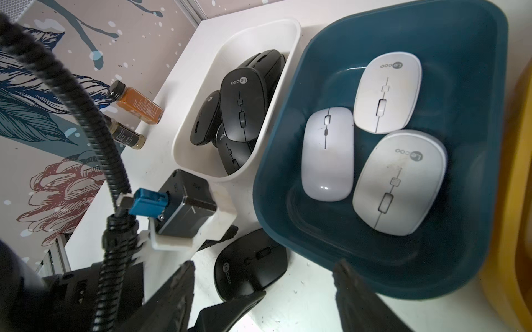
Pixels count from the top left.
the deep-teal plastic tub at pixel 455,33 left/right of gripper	right
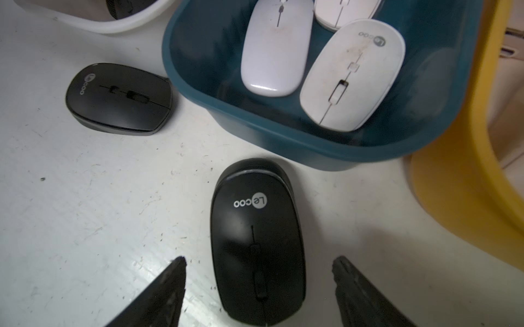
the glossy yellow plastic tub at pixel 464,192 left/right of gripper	right
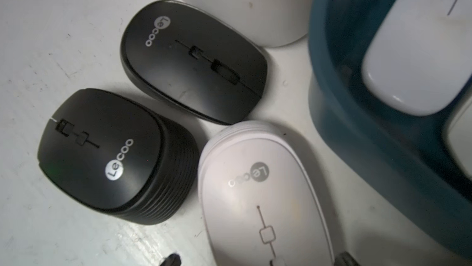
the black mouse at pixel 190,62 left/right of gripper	left
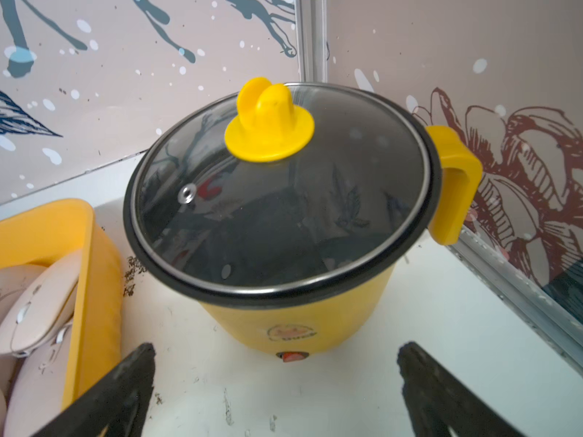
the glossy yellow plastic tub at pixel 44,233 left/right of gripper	left
